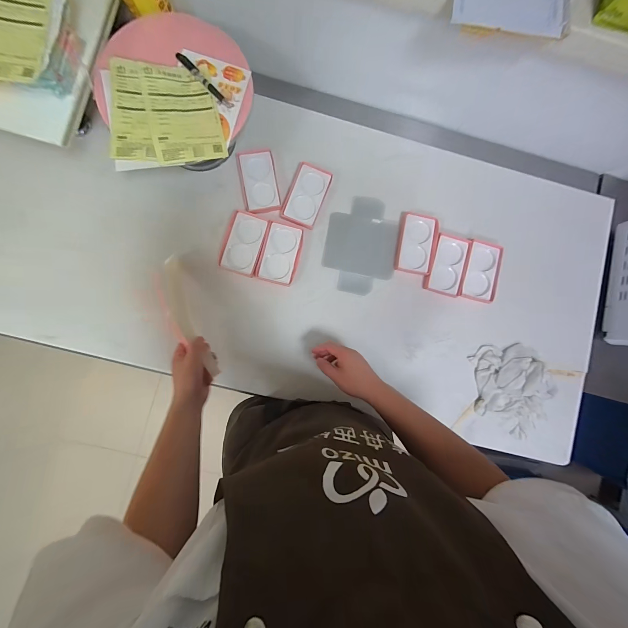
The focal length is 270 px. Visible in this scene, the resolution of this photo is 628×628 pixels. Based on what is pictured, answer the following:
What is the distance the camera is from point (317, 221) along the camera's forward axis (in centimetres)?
67.1

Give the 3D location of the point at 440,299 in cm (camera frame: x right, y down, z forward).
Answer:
(31.1, -3.6, 67.7)

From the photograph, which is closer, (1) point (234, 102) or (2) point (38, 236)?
(1) point (234, 102)

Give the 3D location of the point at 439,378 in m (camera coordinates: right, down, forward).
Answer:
(0.305, 0.156, 0.666)

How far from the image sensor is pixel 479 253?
0.671 meters

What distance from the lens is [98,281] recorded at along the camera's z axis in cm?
63.8

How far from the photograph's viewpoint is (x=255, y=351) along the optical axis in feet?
2.260

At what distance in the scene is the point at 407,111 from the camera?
0.793m

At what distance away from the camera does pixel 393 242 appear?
2.225ft

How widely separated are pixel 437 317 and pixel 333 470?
0.497m

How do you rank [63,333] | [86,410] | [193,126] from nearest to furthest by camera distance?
[193,126] → [63,333] → [86,410]

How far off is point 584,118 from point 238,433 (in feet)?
3.901

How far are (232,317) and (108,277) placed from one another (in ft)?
0.963

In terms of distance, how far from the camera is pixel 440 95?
2.430 feet

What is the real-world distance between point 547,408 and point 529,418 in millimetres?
51

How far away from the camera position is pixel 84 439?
65.91 inches

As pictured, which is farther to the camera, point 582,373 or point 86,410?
point 86,410

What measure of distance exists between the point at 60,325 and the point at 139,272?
20.2 centimetres

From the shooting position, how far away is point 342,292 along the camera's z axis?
678mm

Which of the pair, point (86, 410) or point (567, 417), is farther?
point (86, 410)

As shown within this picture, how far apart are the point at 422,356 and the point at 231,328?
474mm

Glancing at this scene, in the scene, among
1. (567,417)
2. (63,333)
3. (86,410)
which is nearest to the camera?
(63,333)

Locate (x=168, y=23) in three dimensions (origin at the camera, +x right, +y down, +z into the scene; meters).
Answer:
(-0.278, -0.555, 0.526)
